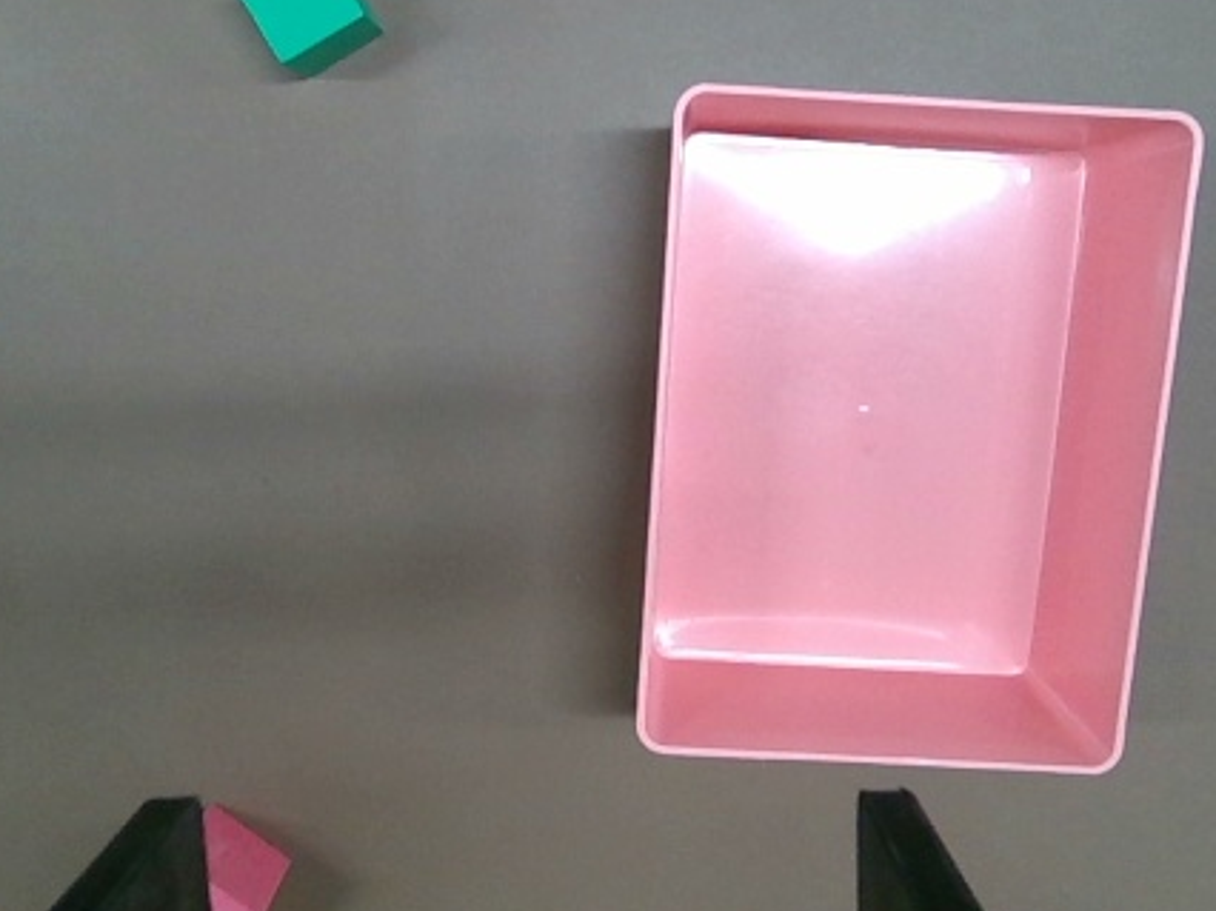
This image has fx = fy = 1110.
**To get to the pink cube located at (246, 866), must the pink bin located at (926, 289) move right or left in the picture?**
left

**In the image, is the pink cube located at (246, 866) up or down from the pink bin located at (926, 289)?**
down

**The pink bin located at (926, 289) wider than 200 millimeters? Write 1 for yes and 0 for no.**
1

